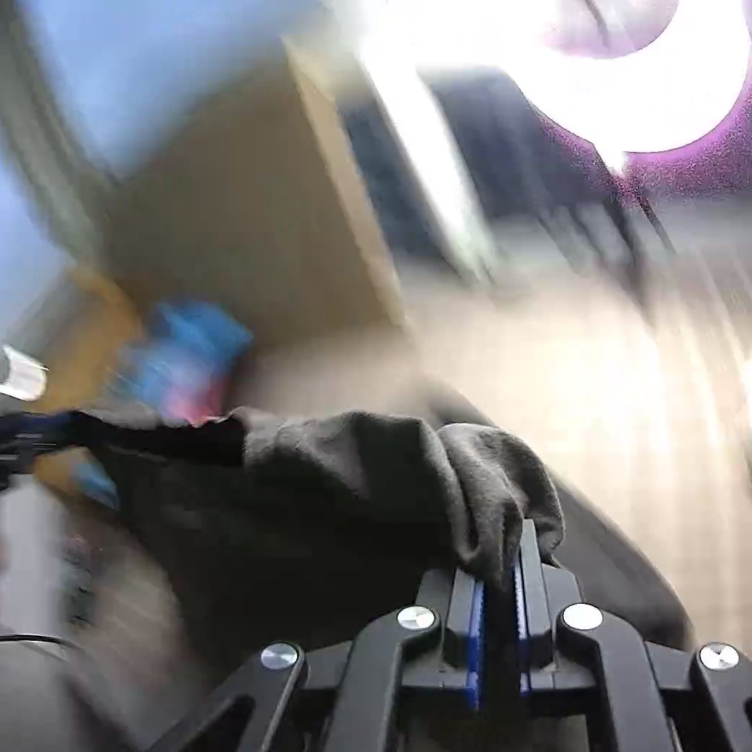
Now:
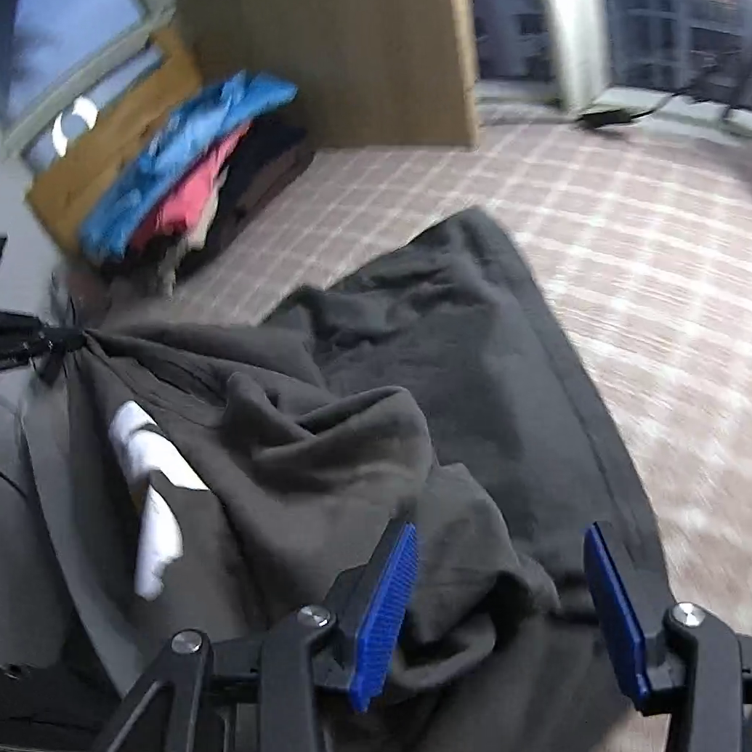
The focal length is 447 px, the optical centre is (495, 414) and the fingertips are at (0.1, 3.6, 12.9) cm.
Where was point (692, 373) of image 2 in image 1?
[626, 441]
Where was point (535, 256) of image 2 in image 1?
[475, 395]
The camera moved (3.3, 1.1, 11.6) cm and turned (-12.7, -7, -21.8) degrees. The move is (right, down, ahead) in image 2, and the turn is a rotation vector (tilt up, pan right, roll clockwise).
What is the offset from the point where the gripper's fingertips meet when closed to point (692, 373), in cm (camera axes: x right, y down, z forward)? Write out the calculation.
Match in image 1: (626, 441)
Lens distortion: too large to triangulate
Depth by eye ≈ 23.4 cm
Right of the camera ≈ 11.1 cm
Down from the camera ≈ -2.3 cm
From the fingertips = (right, down, depth) - fingertips = (11.1, -2.3, 23.4) - (0.1, 3.6, 12.9) = (11.0, -5.9, 10.5) cm
Would the fingertips close on that exact spot? no
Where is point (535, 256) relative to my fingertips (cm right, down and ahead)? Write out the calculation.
Match in image 1: (475, 395)
Lens distortion: too large to triangulate
Depth by eye ≈ 29.9 cm
Right of the camera ≈ 2.8 cm
Down from the camera ≈ -11.1 cm
From the fingertips = (right, down, depth) - fingertips = (2.8, -11.1, 29.9) - (0.1, 3.6, 12.9) = (2.7, -14.7, 17.0) cm
Would the fingertips close on that exact spot? no
